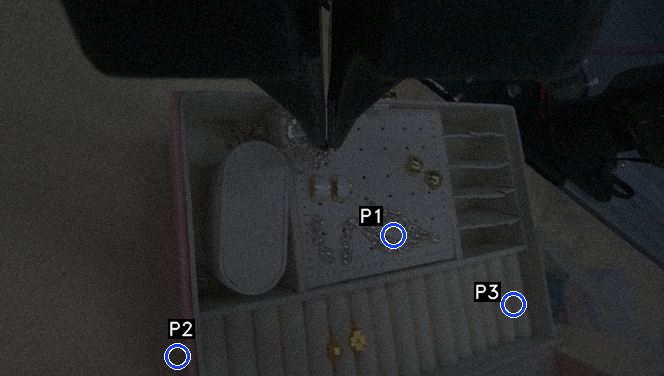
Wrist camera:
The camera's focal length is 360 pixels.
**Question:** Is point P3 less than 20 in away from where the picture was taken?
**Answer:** Yes.

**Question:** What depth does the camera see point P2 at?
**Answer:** 8.7 in.

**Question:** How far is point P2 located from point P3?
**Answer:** 8.8 in.

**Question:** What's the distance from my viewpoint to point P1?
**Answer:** 8.3 in.

